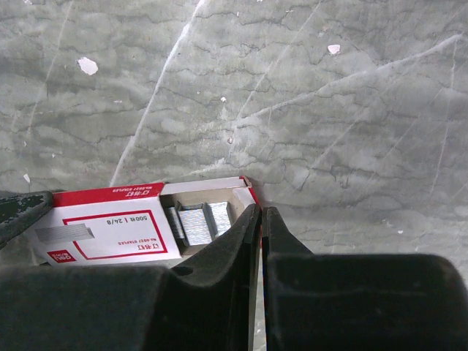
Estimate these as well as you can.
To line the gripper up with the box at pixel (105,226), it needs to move 7 cm left.
